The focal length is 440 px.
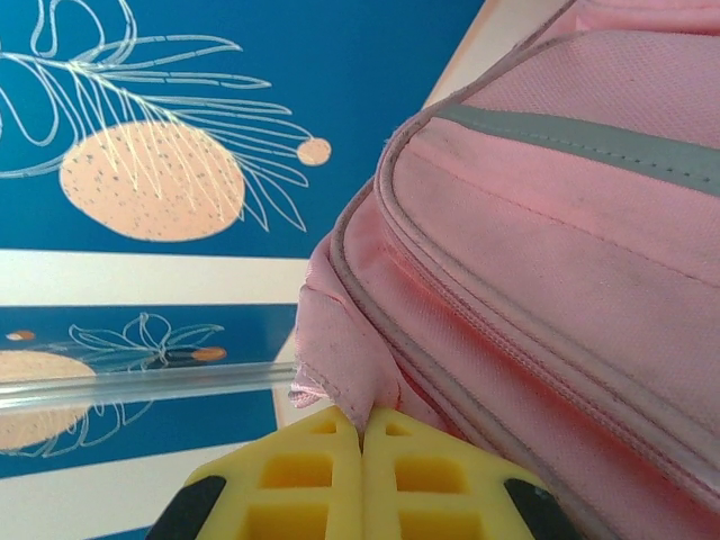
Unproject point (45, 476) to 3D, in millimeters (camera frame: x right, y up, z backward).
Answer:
(-496, -328, -695)

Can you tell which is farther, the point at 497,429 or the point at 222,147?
the point at 222,147

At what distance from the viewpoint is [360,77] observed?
38.2 centimetres

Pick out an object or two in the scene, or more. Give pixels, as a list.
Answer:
- pale strip (585, 141)

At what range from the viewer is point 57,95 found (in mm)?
336

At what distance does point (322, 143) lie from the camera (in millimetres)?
437

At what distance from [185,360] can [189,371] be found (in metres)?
0.045

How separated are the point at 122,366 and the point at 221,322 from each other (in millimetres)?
213

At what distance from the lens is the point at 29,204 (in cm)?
41.9

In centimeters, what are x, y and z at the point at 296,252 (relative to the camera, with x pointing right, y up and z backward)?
(-8.2, 2.3, -59.0)

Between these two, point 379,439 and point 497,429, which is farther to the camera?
point 497,429

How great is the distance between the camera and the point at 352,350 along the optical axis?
0.098m

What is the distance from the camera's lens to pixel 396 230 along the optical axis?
0.405ft

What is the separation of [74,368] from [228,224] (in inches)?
17.56

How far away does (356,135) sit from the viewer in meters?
0.438

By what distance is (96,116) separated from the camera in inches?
14.13

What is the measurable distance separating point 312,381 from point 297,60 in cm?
32.9

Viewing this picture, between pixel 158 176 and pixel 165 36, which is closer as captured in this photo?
pixel 165 36
